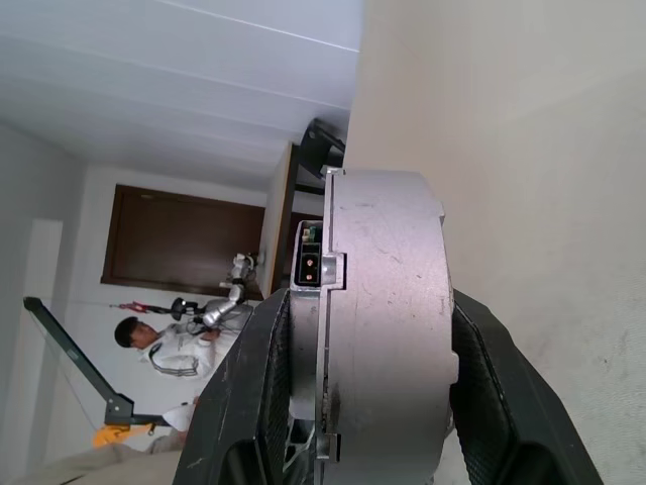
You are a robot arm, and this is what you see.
Prompt: What is the range offset of the spot at pixel (624,296) behind the housing at (379,332) (cm)? No need to be exact. Leave out the unit.
Response: 10

Prompt: Estimate depth: the spot at pixel (397,357). Measure in cm. No need to be exact. Leave out the unit.
Response: 7

Prompt: how far away is the spot at pixel (436,203) from the camera in this shot
Measure in cm. No need to be exact. Leave out the unit.
Response: 9

